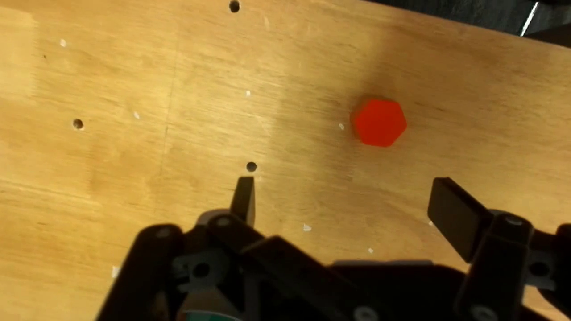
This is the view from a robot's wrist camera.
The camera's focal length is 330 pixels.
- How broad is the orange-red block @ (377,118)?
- 3.8 cm.
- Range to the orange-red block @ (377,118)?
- 24.6 cm.
